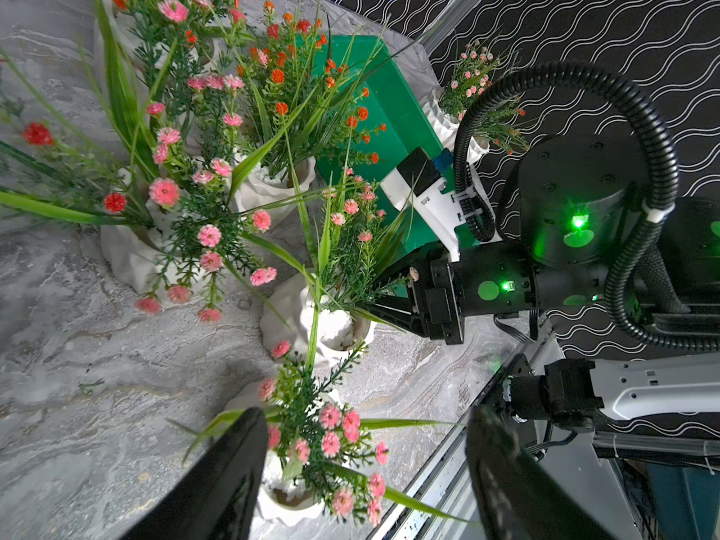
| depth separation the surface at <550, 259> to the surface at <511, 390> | 12.2 inches |
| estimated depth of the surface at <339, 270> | 9.1 inches |
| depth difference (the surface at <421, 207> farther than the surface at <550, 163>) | 2.4 inches |
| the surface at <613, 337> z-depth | 25.9 inches |
